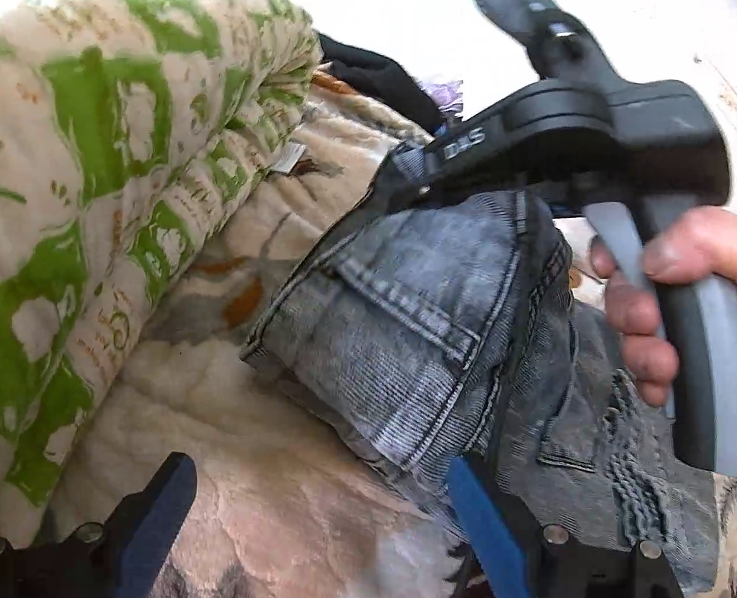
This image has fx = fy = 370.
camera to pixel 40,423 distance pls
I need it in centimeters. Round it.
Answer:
about 7 centimeters
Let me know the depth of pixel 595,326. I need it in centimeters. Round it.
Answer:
about 30 centimeters
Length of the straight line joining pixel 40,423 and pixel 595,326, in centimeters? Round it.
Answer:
about 38 centimeters
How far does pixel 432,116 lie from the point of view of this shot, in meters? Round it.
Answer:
about 0.48 meters
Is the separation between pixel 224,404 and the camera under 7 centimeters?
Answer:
no
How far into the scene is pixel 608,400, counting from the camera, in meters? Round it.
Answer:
about 0.26 meters
